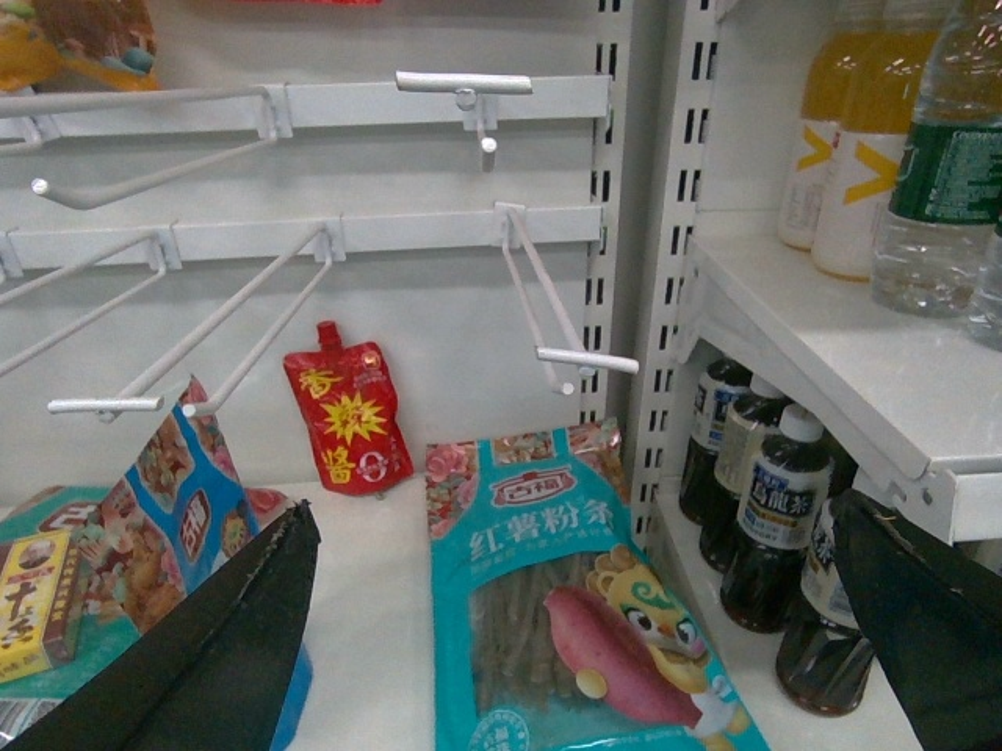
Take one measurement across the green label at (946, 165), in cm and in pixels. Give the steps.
True size ≈ 5.4 cm
Opposite edges: (944, 222), (949, 125)
Apparent size = √((949 - 944)² + (222 - 125)²) = 97 px
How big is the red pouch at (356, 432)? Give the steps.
True size ≈ 17.5 cm
Opposite edges: (321, 323), (376, 491)
Apparent size = √((376 - 321)² + (491 - 323)²) = 177 px
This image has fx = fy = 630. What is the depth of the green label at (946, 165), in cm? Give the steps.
Depth = focal length · true size / apparent size = 630 · 5.4 / 97 = 35.1 cm
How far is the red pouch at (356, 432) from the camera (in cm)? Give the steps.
Depth = focal length · true size / apparent size = 630 · 17.5 / 177 = 62.3 cm
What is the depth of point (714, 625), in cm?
55.4
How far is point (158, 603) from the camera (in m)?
0.30
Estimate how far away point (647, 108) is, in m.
0.54
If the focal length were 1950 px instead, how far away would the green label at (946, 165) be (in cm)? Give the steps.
Depth = focal length · true size / apparent size = 1950 · 5.4 / 97 = 108.6 cm
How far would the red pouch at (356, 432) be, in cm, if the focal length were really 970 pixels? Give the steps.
Depth = focal length · true size / apparent size = 970 · 17.5 / 177 = 95.9 cm
